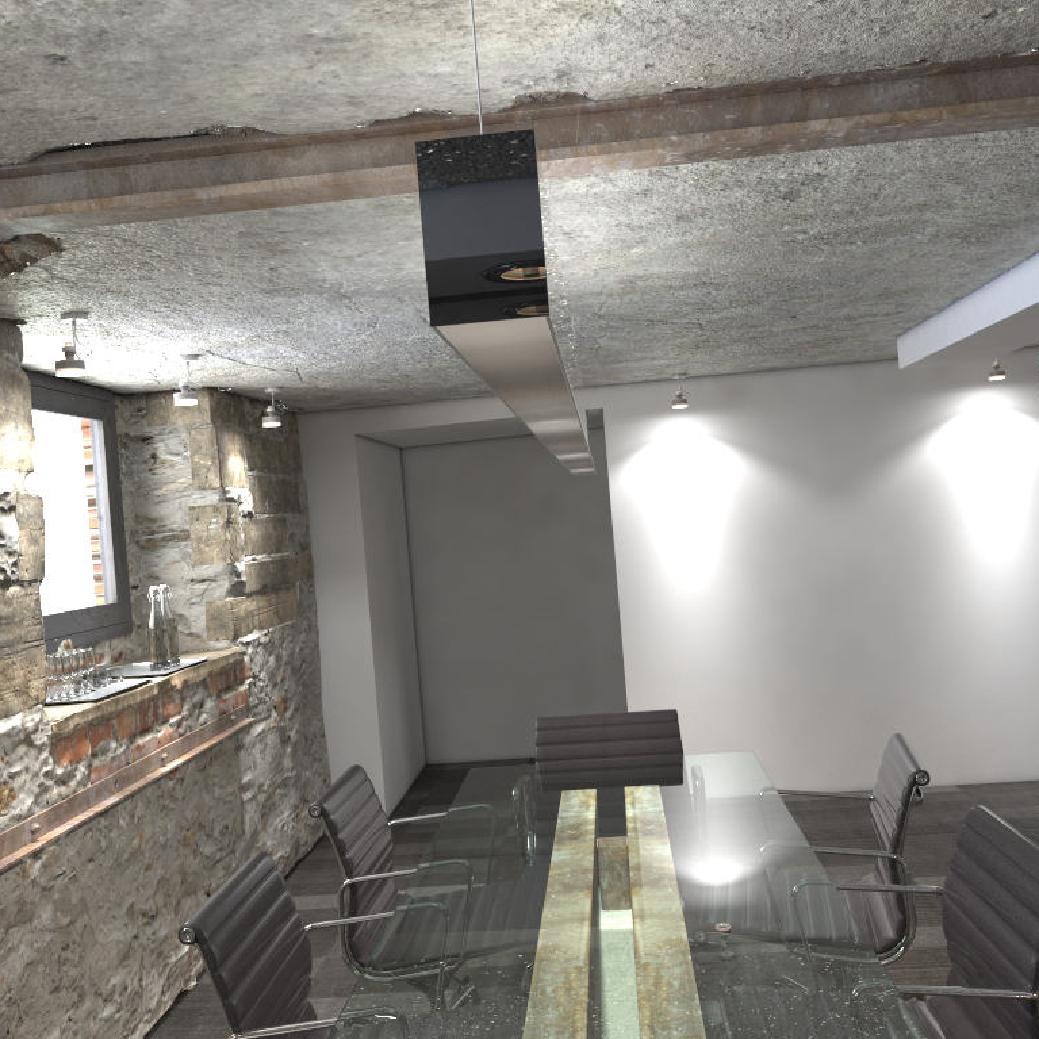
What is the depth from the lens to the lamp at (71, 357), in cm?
320.0
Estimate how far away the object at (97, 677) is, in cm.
387.5
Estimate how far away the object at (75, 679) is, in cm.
366.0
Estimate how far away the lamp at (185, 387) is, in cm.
406.8
